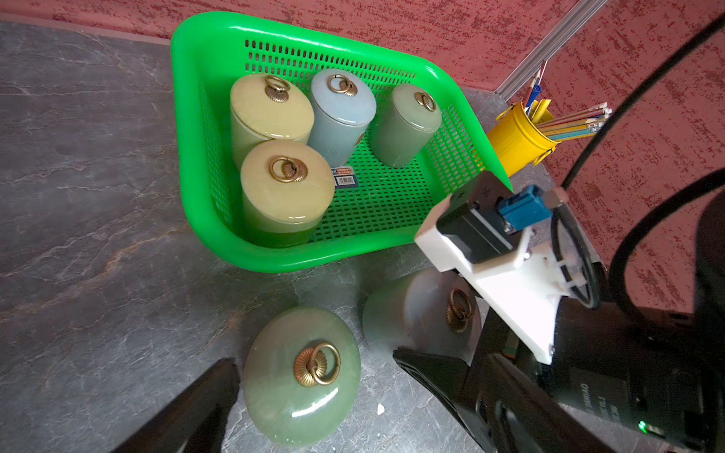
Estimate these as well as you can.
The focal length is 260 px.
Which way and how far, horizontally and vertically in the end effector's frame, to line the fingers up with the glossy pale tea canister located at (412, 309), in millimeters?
42mm right; 58mm down
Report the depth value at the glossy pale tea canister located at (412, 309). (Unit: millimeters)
Roughly 200mm
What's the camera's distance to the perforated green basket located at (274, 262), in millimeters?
Roughly 181mm
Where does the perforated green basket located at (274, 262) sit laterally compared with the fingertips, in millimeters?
61mm left
